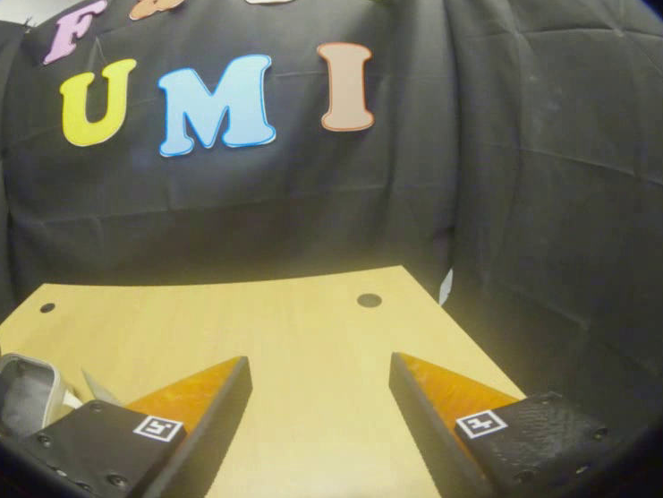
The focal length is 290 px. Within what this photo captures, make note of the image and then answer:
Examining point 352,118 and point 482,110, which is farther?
point 352,118

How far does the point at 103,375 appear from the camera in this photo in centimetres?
33.3

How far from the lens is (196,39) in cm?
57.9

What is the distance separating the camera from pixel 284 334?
49.6 cm

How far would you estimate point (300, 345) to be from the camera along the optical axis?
1.551ft

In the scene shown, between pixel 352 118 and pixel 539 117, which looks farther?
pixel 352 118

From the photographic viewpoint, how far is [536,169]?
487 millimetres

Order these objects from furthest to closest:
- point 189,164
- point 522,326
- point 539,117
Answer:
1. point 189,164
2. point 522,326
3. point 539,117

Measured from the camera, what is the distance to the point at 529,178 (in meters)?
0.512

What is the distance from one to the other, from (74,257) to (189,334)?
0.722m

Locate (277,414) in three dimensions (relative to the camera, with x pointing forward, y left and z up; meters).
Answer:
(0.338, 0.071, -0.267)

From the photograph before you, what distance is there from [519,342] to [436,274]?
377 millimetres

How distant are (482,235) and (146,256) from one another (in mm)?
991

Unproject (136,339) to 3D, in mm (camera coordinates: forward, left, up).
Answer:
(437, 373, -209)

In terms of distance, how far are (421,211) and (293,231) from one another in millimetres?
376

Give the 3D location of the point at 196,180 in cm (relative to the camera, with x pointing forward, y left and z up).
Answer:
(72.4, 38.2, 21.5)

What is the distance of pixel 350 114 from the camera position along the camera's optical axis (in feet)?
2.348

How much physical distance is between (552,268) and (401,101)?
2.086 feet

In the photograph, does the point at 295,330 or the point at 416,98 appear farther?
the point at 416,98

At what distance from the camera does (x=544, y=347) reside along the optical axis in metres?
0.503

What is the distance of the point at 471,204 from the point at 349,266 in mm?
409

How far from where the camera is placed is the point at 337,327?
1.694 ft

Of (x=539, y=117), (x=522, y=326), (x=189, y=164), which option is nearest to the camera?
(x=539, y=117)
